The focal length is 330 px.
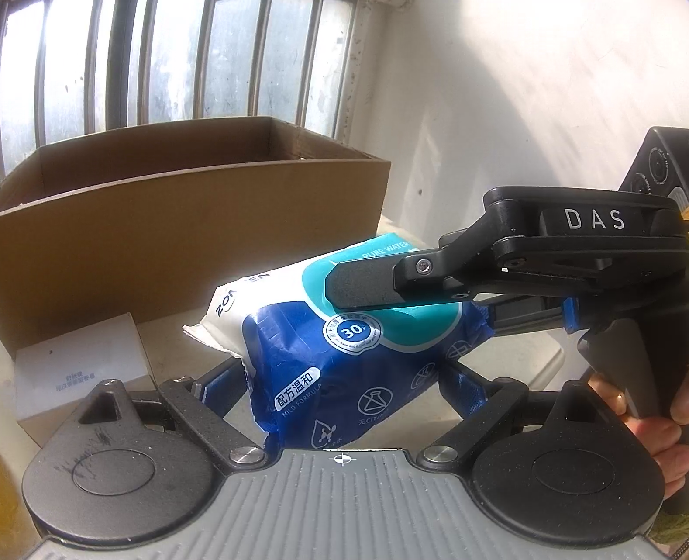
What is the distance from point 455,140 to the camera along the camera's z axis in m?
0.668

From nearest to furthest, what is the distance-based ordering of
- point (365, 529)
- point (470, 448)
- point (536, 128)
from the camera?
point (365, 529) < point (470, 448) < point (536, 128)

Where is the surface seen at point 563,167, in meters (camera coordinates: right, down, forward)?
(0.396, -0.204, 0.469)

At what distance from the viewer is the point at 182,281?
10.88 inches

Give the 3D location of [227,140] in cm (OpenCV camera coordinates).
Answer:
(-19.4, -23.2, 48.5)

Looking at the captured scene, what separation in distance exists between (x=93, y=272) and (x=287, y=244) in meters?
0.193

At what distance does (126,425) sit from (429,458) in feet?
0.240

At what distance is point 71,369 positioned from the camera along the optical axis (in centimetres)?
16.2

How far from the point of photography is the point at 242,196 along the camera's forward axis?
0.270 m

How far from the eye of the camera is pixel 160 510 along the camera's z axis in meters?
0.039

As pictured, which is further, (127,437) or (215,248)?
(215,248)

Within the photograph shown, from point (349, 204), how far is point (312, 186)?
5.5cm

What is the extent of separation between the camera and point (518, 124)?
0.522m

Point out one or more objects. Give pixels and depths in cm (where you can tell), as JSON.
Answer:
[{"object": "white wall", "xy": [540, 82], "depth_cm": 44.8}, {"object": "cardboard box", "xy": [168, 240], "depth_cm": 24.7}, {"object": "barred window", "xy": [177, 61]}]

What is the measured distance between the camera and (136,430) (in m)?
0.061

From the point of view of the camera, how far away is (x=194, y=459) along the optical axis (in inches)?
2.20

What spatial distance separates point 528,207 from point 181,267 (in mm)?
273

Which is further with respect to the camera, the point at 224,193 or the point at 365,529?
the point at 224,193
